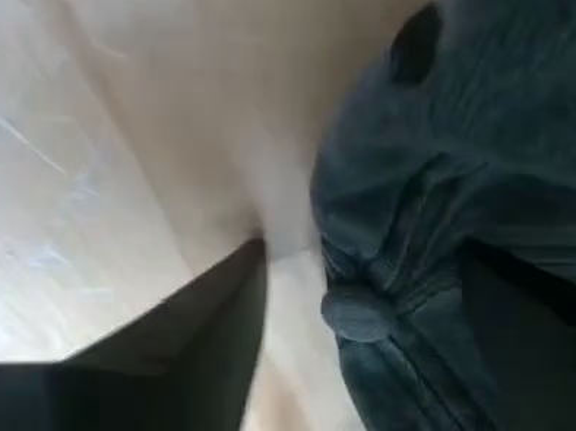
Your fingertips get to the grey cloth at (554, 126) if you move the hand 3.1 cm right, 3.5 cm up and 1.8 cm back.
